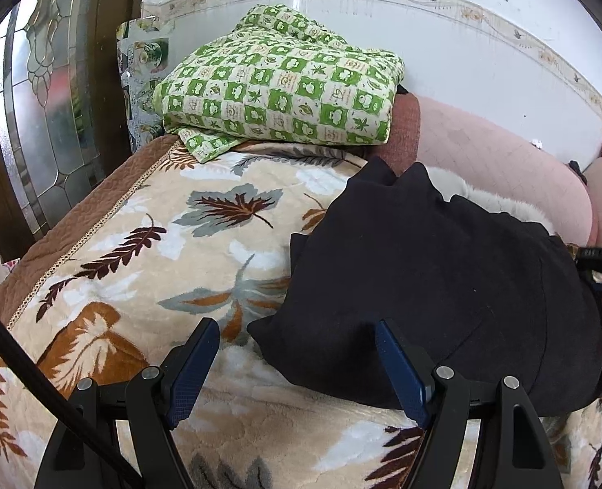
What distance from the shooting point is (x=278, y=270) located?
26.9cm

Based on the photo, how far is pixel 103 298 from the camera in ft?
0.65

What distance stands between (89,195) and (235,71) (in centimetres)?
35.9

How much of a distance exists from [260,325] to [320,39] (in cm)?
69.3

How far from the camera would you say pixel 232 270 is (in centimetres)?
26.2

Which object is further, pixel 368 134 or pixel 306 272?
pixel 368 134

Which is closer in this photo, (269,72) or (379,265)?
(379,265)

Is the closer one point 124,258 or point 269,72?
point 124,258

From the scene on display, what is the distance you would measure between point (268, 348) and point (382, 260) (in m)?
0.09

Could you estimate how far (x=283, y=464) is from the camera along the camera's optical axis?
4.76 inches

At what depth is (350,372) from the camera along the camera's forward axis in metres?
0.13

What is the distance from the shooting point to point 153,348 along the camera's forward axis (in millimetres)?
167

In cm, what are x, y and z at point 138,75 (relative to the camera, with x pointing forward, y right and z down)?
(52.4, -49.7, -53.0)

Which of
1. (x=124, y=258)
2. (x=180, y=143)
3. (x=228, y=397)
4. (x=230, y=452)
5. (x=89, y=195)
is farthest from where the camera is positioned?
(x=180, y=143)

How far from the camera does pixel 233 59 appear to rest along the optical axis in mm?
387

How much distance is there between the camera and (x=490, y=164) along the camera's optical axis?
0.40 m

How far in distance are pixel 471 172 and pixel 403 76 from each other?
0.29 meters

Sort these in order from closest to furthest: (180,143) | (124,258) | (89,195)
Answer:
(124,258) < (89,195) < (180,143)

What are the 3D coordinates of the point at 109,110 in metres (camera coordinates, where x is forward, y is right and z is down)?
(0.578, -0.646, -0.468)

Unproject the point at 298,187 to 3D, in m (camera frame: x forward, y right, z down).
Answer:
(0.402, -0.004, -0.092)

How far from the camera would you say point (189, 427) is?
5.09 inches

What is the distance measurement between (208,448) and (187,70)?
616 mm

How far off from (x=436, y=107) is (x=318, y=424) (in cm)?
61.0
